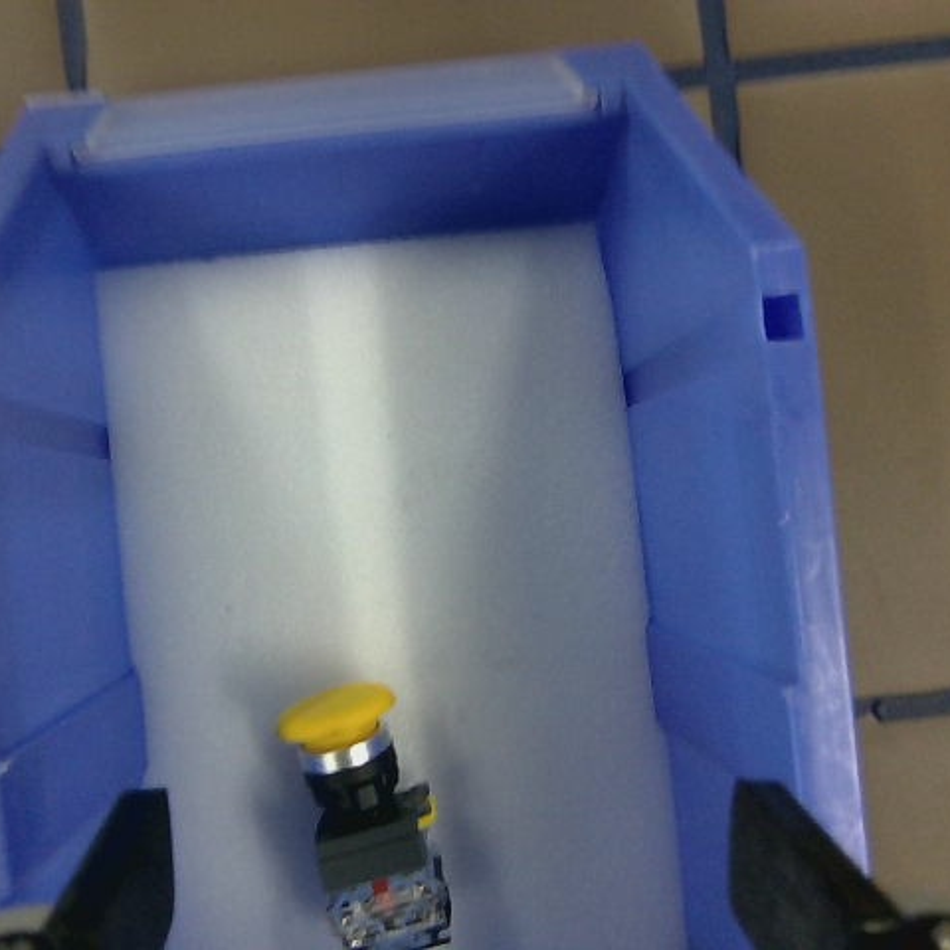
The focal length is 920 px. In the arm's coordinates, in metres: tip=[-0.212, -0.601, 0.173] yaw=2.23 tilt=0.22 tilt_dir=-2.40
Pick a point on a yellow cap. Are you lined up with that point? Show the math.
Yellow cap: pixel (331, 721)
Going straight down, the gripper lands at: (424, 694)
Offset right in the picture ~ -0.029 m
Offset up in the picture ~ -0.003 m
Picture right, in the arm's axes = (cos(yaw), sin(yaw)) = (cos(2.23), sin(2.23)) = (-0.612, 0.790)
Picture up, in the arm's axes = (-sin(yaw), cos(yaw)) = (-0.790, -0.612)
Move = offset right * picture right + offset up * picture up = -0.029 * (-0.612, 0.790) + (-0.003) * (-0.790, -0.612) = (0.020, -0.021) m
Goal = tip + move = (-0.212, -0.601) + (0.020, -0.021) = (-0.192, -0.622) m
Length of the move = sqrt(0.020**2 + (-0.021)**2) = 0.029 m
Lined up (within 0.02 m)? 0.029 >= 0.02, so no
